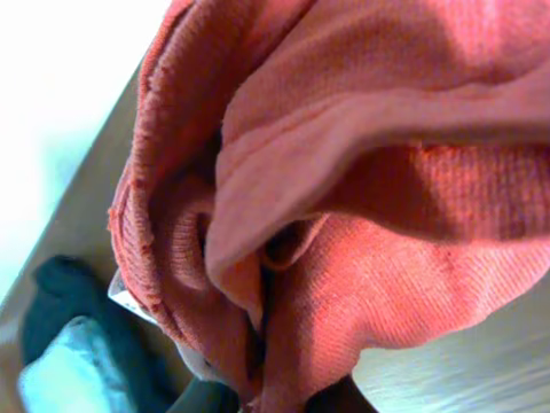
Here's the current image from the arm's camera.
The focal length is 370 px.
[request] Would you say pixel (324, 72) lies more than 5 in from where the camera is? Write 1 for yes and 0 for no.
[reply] 0
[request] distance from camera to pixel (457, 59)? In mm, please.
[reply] It's roughly 66 mm from the lens.
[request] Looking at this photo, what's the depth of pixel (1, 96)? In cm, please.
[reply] Pixel (1, 96) sits about 30.2 cm away.
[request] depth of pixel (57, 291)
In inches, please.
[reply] Pixel (57, 291) sits about 17.1 in away.
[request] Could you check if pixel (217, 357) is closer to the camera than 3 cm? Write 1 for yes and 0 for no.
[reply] 0
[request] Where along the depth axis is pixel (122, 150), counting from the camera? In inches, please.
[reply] Somewhere near 15.6 in.
